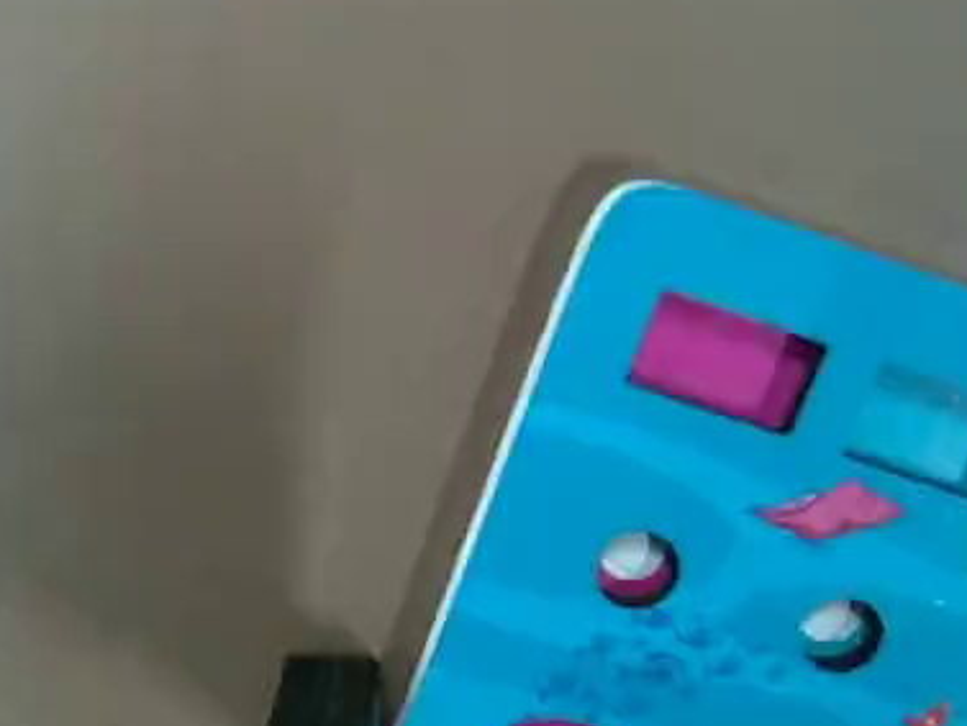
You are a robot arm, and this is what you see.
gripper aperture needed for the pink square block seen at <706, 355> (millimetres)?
14
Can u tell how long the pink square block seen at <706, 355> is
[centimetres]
2.4
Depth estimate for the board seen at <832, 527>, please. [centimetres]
14.4
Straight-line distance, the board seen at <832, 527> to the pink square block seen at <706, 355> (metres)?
0.032
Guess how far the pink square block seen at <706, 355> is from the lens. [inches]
5.5
